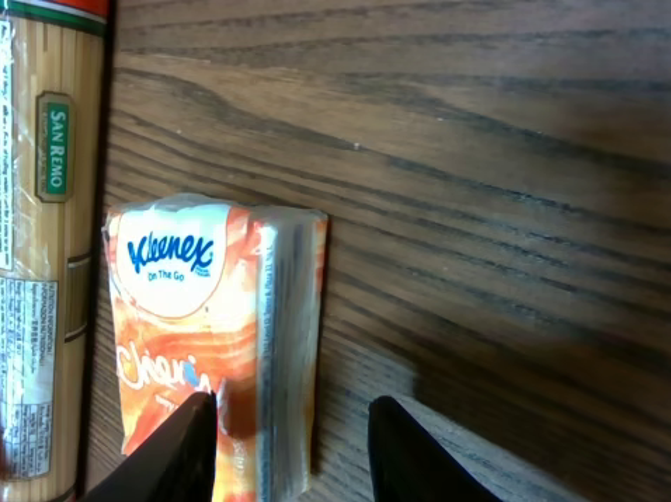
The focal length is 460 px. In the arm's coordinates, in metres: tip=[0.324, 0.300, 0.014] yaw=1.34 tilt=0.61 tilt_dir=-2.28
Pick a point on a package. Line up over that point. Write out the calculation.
Package: pixel (214, 260)
Spot straight below the gripper: (344, 377)
Gap right in the image ≈ -0.019 m
Gap up in the image ≈ 0.032 m
Image right, in the arm's axes = (cos(yaw), sin(yaw)) = (cos(1.34), sin(1.34)) = (0.229, 0.973)
Image up, in the arm's axes = (-sin(yaw), cos(yaw)) = (-0.973, 0.229)
Move = gap right · image right + gap up · image up = -0.019 · (0.229, 0.973) + 0.032 · (-0.973, 0.229) = (-0.035, -0.011) m
New position = tip + move = (0.324, 0.300) + (-0.035, -0.011) = (0.289, 0.289) m
Distance to move = √((-0.035)² + (-0.011)²) = 0.037 m
Already lined up (within 0.02 m)? 0.037 ≥ 0.02, so no
